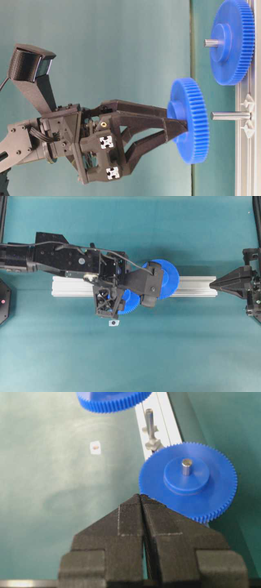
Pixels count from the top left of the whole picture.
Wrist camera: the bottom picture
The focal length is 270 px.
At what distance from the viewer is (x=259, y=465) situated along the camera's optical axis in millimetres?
359

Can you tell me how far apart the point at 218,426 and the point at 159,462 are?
0.466 feet

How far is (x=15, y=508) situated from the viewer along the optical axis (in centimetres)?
37.6

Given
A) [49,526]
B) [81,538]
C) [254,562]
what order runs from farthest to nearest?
[49,526] → [254,562] → [81,538]

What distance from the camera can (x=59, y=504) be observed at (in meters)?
0.37

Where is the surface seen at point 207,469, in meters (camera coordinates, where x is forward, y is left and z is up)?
(0.303, -0.090, 0.028)

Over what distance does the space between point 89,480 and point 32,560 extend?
0.436 feet

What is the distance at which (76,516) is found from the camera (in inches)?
13.98

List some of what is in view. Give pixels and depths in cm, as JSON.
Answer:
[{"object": "larger blue gear", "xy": [189, 480], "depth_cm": 29.9}]

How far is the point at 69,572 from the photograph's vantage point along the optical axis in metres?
0.08

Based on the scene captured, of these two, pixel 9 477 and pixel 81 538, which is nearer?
pixel 81 538

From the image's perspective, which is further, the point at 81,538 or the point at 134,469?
the point at 134,469

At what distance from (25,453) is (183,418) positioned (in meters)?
0.26

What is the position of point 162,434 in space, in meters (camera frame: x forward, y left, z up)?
(0.405, -0.051, 0.090)

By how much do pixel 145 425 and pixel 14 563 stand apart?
275 millimetres

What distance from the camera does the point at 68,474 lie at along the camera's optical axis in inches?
15.62

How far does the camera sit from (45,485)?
0.39m
